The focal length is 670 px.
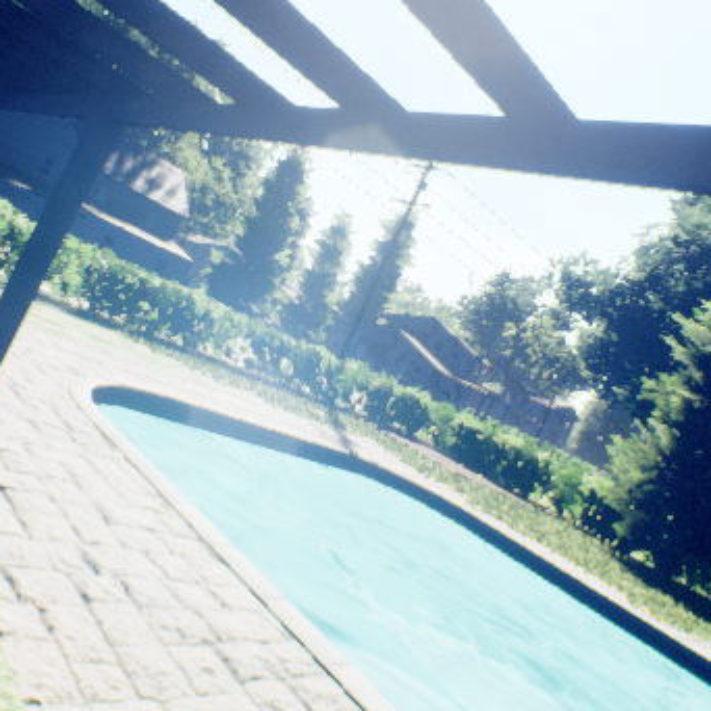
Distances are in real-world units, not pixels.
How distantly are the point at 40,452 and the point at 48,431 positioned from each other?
0.76 metres

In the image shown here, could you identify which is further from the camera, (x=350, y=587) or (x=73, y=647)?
(x=350, y=587)

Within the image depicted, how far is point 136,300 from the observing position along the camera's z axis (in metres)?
19.3

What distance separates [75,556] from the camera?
15.9 ft

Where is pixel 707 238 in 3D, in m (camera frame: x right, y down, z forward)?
(18.80, -6.57, 36.72)

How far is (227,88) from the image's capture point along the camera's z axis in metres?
3.03

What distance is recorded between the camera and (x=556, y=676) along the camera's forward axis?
14.0 m

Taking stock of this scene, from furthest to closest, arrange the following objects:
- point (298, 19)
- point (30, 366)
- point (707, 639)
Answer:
point (707, 639)
point (30, 366)
point (298, 19)

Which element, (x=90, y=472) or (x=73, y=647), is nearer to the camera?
(x=73, y=647)

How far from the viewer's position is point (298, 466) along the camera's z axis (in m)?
15.0

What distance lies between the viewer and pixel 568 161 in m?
1.87

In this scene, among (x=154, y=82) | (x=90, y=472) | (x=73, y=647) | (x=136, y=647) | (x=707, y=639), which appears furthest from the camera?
(x=707, y=639)

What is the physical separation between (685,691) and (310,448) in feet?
26.2

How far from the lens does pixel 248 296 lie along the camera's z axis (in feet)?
171

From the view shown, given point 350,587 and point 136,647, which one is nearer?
point 136,647

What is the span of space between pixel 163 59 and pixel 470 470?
60761mm

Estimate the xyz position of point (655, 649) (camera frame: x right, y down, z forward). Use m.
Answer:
(5.29, 5.14, 13.04)

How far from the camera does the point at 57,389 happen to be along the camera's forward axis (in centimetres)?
896

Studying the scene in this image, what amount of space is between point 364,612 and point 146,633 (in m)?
12.1

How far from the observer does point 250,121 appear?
3.01m

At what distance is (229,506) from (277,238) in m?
40.2

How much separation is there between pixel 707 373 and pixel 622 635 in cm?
1083

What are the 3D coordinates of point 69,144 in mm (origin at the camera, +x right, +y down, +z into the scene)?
(-22905, -16914, 49886)
